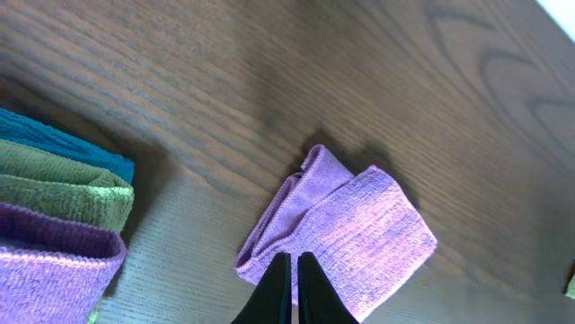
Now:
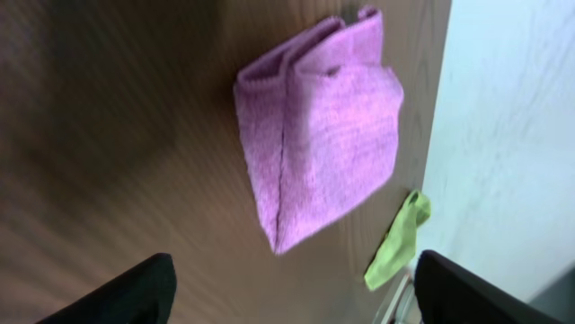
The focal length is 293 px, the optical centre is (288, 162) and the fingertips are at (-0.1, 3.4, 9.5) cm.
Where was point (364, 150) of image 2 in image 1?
[379, 246]
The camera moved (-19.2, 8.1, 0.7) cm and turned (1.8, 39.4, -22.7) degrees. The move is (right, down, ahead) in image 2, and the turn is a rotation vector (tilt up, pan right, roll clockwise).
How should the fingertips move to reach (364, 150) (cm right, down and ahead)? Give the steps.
In image 1: (379, 246)
Lens distortion: small
With the camera's turn undone = (379, 246) rotated by (-1.8, -39.4, 22.7) degrees = (127, 250)
Disparity in x = 127 - 364 = -237 px
Pixels from centre = 127 - 288 = -161 px
Depth = (focal length · move right - pixels from centre · move ahead) / disparity = (293 · (-19.2) - (-161) · 0.7) / (-237) = (-5625.6 - (-112.7)) / (-237) = -5512.9 / (-237) = 23.3 cm
Right of the camera = (x - centre x) · depth / focal length = (364 - 288) · 23.3 / 293 = 6.0 cm
Down from the camera = (y - centre y) · depth / focal length = (150 - 162) · 23.3 / 293 = -1.0 cm
From the fingertips = (right, down, depth) - fingertips = (6.0, -1.0, 23.3) - (-0.1, 3.4, 9.5) = (6.1, -4.4, 13.8) cm
Would the fingertips close on that exact spot? no
